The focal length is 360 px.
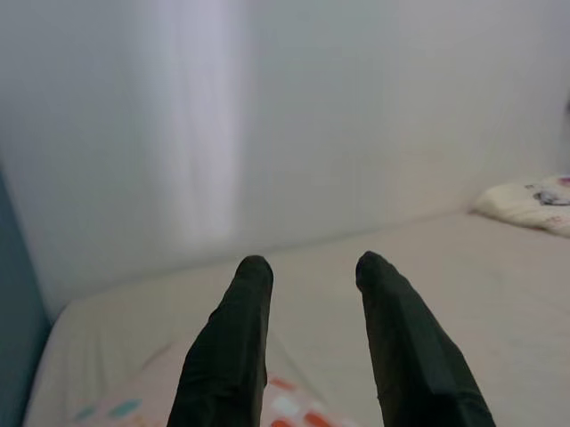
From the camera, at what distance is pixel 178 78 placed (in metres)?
0.77

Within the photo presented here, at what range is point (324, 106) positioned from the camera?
0.93 metres

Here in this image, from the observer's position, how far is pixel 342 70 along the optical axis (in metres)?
0.92

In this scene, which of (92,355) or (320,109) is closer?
(92,355)

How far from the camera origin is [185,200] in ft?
2.76

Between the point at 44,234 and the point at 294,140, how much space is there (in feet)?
1.94

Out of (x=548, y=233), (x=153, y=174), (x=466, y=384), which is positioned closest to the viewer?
(x=466, y=384)

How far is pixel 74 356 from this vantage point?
0.60 meters

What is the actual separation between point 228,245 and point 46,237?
0.39 m

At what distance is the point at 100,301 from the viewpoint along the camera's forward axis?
0.77 meters

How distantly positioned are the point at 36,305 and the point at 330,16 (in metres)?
0.89

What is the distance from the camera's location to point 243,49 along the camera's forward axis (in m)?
0.81

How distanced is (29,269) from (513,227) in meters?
1.26

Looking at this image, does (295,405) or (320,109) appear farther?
(320,109)

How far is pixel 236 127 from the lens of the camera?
0.85m

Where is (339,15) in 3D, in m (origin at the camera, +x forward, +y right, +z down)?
(0.874, 0.127, -0.477)

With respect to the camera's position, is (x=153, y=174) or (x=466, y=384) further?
(x=153, y=174)

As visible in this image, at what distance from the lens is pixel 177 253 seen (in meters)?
0.86

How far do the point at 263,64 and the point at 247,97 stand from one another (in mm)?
85

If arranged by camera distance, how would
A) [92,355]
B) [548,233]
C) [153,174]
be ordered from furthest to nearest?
1. [548,233]
2. [153,174]
3. [92,355]

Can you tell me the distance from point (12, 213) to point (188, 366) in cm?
78.8

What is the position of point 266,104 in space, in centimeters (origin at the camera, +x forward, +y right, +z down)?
(86.4, -4.9, -25.7)

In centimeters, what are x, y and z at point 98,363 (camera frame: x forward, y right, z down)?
(58.6, -30.9, 24.8)
